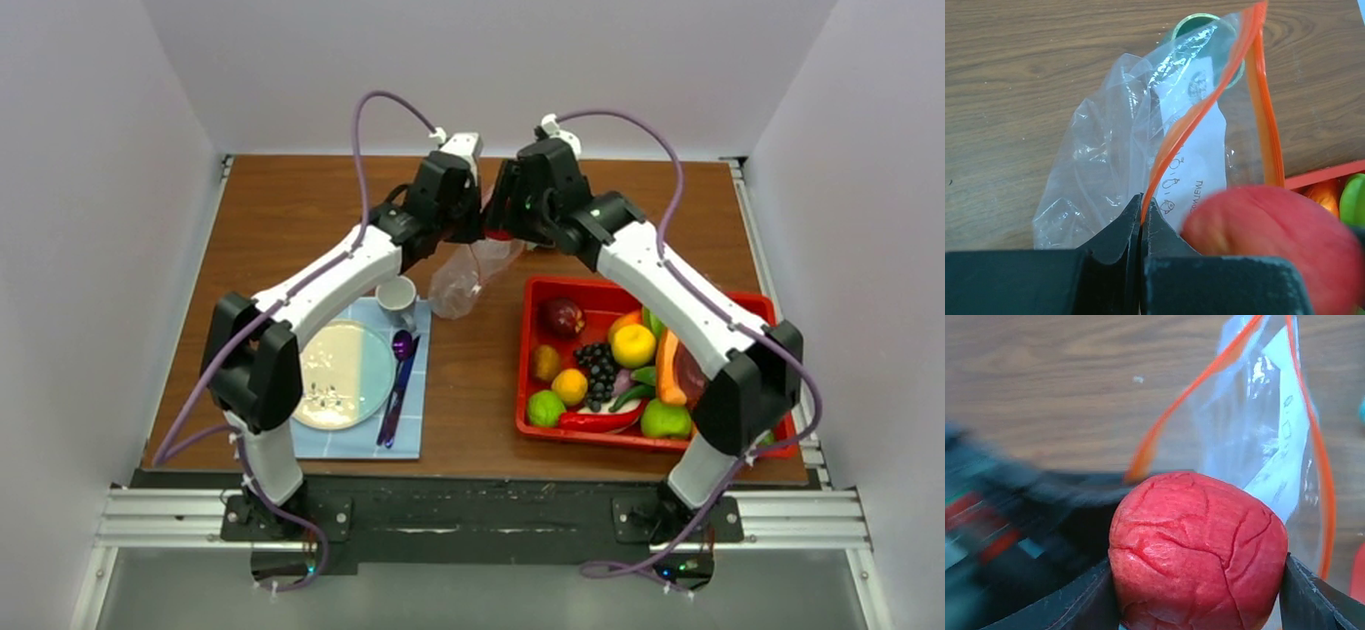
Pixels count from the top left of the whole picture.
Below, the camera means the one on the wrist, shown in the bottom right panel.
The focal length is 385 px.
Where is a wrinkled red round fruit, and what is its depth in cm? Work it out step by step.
Position in the image: (1197, 561)
Opposite edges: (1109, 544), (1279, 582)
Size in pixels = √((1279 - 1109)² + (582 - 544)²) = 174 px
True size ≈ 5.9 cm
Distance from the camera = focal length × true size / size in pixels = 385 × 5.9 / 174 = 13.1 cm
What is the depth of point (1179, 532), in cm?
12.3
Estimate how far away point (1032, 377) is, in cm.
50.5
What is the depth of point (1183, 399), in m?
0.414
